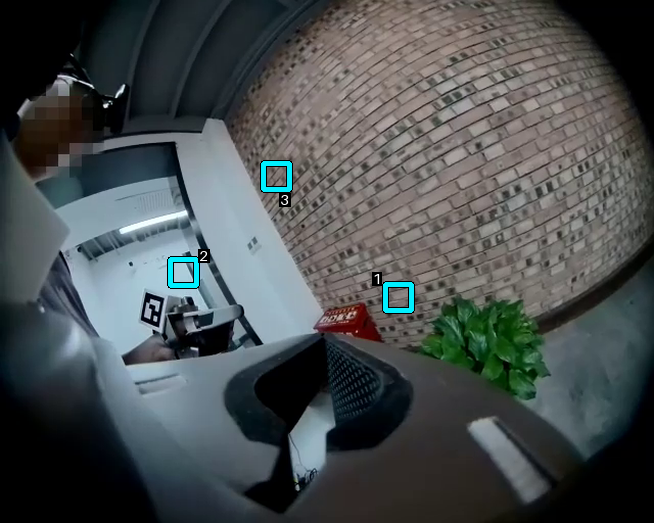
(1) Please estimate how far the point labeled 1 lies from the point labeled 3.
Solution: 117.5 cm
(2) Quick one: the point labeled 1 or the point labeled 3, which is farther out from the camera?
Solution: the point labeled 3
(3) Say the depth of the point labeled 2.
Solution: 279.2 cm
